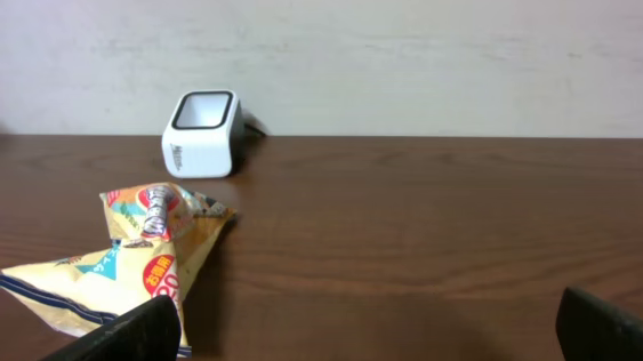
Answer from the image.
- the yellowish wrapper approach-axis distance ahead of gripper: 11 cm
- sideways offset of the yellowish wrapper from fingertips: 17 cm to the left
